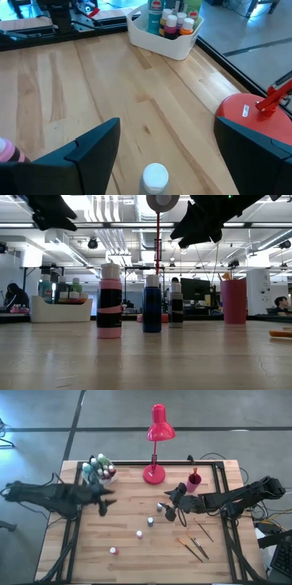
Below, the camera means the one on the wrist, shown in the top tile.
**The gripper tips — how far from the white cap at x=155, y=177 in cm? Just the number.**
9.8

